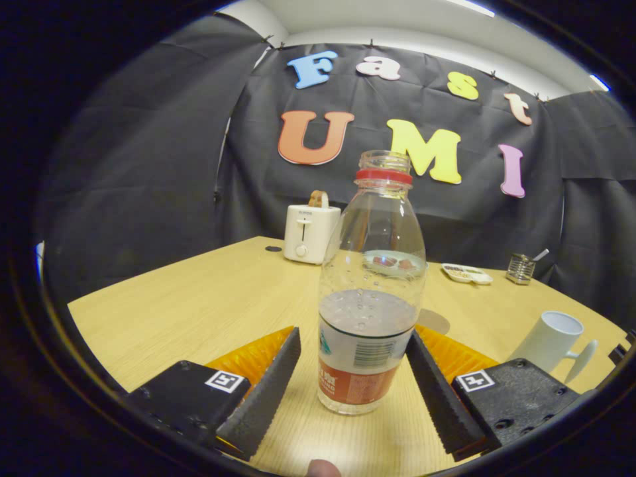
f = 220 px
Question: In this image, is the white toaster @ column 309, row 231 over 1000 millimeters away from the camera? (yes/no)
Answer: no

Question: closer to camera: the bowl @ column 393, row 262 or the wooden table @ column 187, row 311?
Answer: the bowl

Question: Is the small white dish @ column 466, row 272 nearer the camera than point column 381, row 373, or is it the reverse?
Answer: point column 381, row 373

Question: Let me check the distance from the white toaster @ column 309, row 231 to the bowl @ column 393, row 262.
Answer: 463 millimeters

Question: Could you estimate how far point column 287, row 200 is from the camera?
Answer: 872 millimeters

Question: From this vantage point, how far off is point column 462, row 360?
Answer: 79 millimeters

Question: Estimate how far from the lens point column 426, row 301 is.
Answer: 376 millimeters

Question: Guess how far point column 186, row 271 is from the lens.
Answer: 429 millimeters

